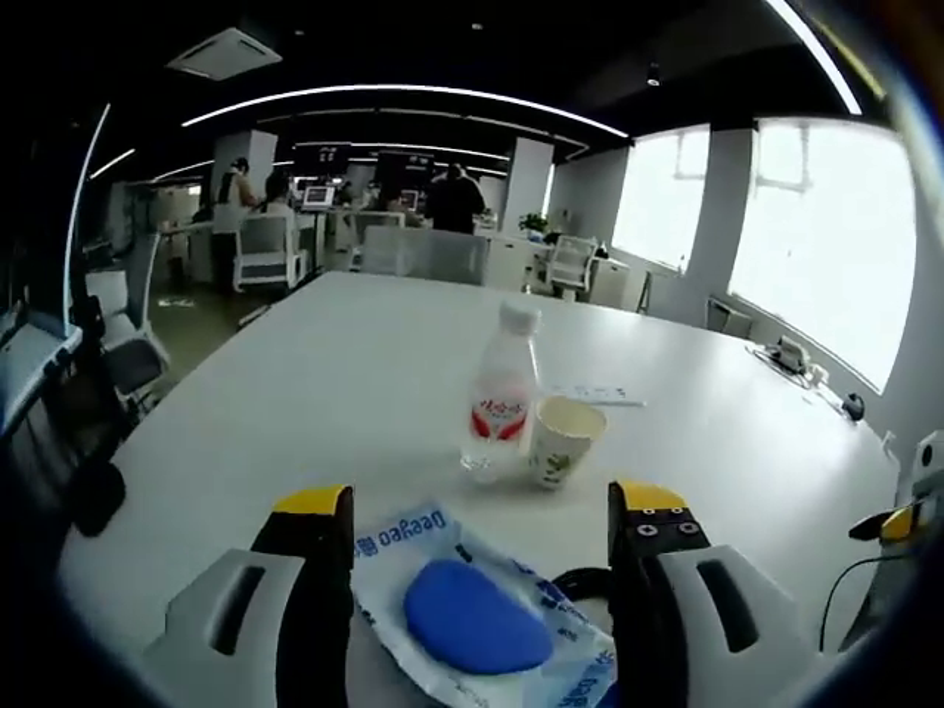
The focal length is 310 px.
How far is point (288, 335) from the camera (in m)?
0.488
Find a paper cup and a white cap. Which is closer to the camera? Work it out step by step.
Paper cup: at (552, 449), depth ≈ 26.8 cm
White cap: at (519, 320), depth ≈ 22.8 cm
Comparison: 22.8 < 26.8
Closer: white cap
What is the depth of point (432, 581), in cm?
16.7
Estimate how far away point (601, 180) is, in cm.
435.6
